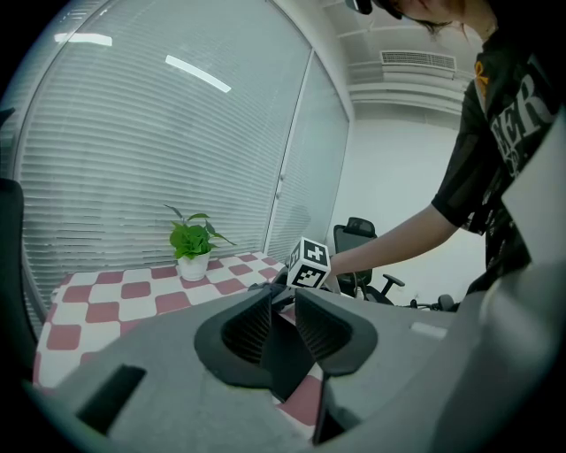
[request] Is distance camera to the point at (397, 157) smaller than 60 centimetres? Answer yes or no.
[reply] no
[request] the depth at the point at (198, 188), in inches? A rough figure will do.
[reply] 17 inches
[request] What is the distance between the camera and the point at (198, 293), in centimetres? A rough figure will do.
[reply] 31 centimetres
